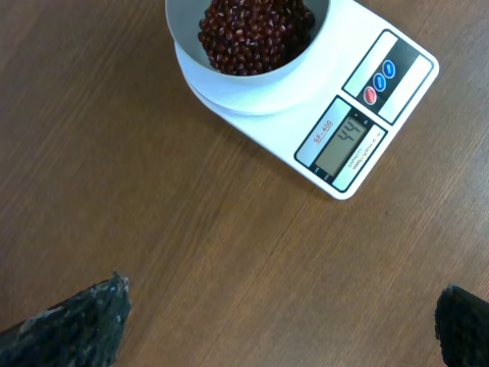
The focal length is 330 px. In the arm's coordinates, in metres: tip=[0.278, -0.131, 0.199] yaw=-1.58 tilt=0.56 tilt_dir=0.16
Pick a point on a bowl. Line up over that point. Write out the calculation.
Bowl: at (179, 20)
Spot straight below the gripper: (310, 243)
Gap right in the image ≈ -0.098 m
Gap up in the image ≈ 0.171 m
Image right, in the arm's axes = (cos(yaw), sin(yaw)) = (cos(-1.58), sin(-1.58)) = (-0.009, -1.000)
Image up, in the arm's axes = (-sin(yaw), cos(yaw)) = (1.000, -0.009)
Move = gap right * image right + gap up * image up = -0.098 * (-0.009, -1.000) + 0.171 * (1.000, -0.009) = (0.172, 0.096) m
Target = tip + move = (0.278, -0.131) + (0.172, 0.096) = (0.450, -0.035) m
Distance to move = sqrt(0.172^2 + 0.096^2) = 0.197 m
Already lined up (within 0.02 m)? 0.197 >= 0.02, so no
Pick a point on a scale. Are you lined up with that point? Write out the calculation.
Scale: at (324, 115)
Spot straight below the gripper: (310, 243)
Gap right in the image ≈ 0.013 m
Gap up in the image ≈ 0.112 m
Image right, in the arm's axes = (cos(yaw), sin(yaw)) = (cos(-1.58), sin(-1.58)) = (-0.009, -1.000)
Image up, in the arm's axes = (-sin(yaw), cos(yaw)) = (1.000, -0.009)
Move = gap right * image right + gap up * image up = 0.013 * (-0.009, -1.000) + 0.112 * (1.000, -0.009) = (0.112, -0.014) m
Target = tip + move = (0.278, -0.131) + (0.112, -0.014) = (0.390, -0.145) m
Distance to move = sqrt(0.112^2 + (-0.014)^2) = 0.113 m
Lined up (within 0.02 m)? 0.113 >= 0.02, so no
